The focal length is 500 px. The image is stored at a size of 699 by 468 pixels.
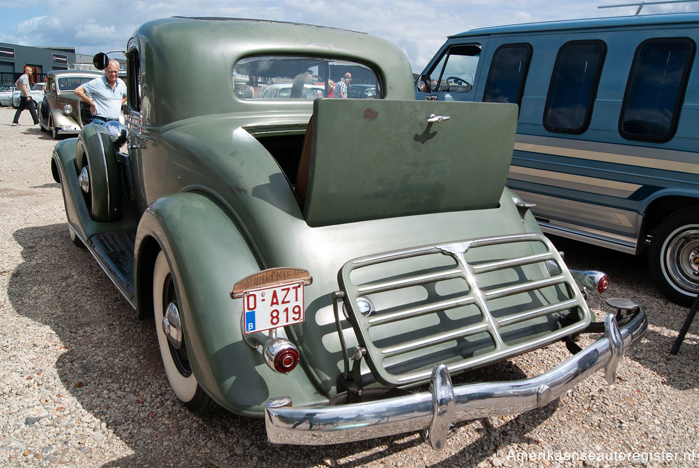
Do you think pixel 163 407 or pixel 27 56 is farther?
pixel 27 56

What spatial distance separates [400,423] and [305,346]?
497 millimetres

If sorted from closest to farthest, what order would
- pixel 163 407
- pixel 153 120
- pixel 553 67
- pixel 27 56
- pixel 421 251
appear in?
pixel 421 251
pixel 163 407
pixel 153 120
pixel 553 67
pixel 27 56

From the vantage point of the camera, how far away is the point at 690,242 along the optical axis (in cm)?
415

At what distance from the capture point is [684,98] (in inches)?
159

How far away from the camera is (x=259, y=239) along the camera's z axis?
2158mm

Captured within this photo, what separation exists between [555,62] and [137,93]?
384cm

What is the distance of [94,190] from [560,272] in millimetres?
3177

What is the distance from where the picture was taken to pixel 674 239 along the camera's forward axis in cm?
420

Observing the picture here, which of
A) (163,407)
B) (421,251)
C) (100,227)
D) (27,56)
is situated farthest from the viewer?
(27,56)

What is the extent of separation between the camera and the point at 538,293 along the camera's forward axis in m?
2.51

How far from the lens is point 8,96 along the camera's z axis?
2456 cm

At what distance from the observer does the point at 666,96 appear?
13.7 feet

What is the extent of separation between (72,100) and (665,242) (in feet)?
40.9

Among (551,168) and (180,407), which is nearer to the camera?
(180,407)

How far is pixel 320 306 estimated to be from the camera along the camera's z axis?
2.06 metres

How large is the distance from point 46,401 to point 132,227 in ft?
5.35

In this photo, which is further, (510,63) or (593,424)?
(510,63)

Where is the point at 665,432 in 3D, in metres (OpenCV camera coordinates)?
(1.57, 0.98, 2.49)

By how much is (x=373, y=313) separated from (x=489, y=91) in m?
4.18

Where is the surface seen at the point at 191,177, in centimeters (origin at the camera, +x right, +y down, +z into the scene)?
(-83, -30, 263)

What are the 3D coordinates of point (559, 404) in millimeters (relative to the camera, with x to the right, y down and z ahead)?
(1124, 912, 2682)

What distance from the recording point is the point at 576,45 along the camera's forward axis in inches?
187
